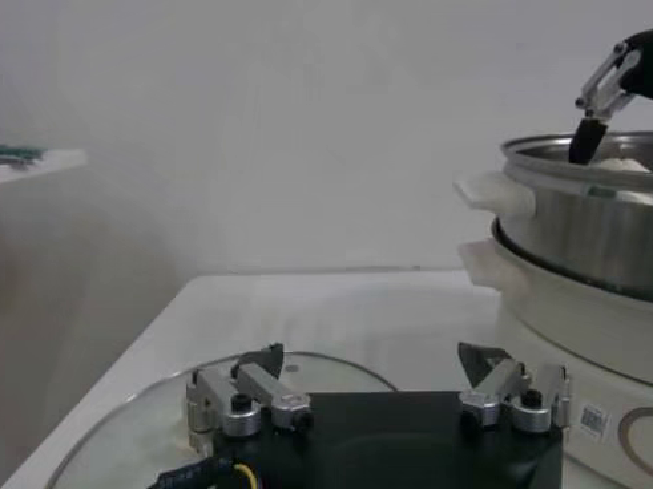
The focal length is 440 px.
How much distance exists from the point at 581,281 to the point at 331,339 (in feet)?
0.97

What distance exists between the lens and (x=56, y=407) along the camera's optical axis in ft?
2.70

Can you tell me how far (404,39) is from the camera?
1.910 feet

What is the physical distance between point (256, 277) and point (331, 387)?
0.31 metres

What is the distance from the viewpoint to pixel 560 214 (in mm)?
274

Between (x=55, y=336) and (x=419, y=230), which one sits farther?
(x=55, y=336)

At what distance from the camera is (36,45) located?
2.041 ft

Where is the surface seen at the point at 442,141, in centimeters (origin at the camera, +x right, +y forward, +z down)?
(16.7, 62.1, -14.8)

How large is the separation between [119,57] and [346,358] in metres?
0.51

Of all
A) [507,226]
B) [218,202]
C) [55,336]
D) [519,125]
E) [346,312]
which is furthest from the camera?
[55,336]

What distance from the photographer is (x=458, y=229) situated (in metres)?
0.66

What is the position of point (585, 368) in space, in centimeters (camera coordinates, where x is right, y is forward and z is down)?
(17.4, 28.1, 8.3)

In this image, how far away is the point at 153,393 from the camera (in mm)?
421

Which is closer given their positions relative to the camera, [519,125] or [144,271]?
[519,125]

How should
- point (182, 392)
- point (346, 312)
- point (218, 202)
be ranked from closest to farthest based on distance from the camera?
point (182, 392), point (346, 312), point (218, 202)

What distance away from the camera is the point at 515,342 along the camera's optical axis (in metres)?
0.34

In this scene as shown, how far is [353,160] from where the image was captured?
2.099 feet

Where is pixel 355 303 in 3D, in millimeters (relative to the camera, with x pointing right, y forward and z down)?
(40, 584, 79)

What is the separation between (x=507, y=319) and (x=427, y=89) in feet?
1.21

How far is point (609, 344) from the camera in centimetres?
26.4

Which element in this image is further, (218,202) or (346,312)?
(218,202)

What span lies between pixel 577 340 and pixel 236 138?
51.6 cm

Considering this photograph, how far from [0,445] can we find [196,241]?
1.957ft
